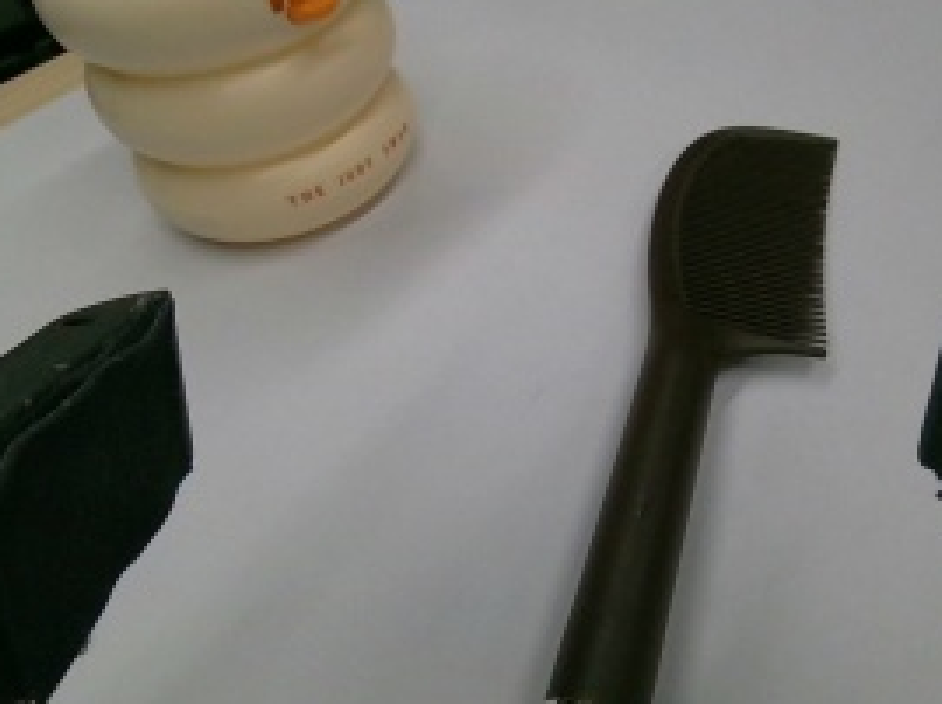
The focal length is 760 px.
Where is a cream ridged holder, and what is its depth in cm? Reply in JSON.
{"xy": [215, 5], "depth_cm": 20.0}
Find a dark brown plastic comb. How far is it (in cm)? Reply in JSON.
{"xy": [740, 211], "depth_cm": 23.3}
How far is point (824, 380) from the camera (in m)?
0.196
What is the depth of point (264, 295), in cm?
24.3
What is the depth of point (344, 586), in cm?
17.2
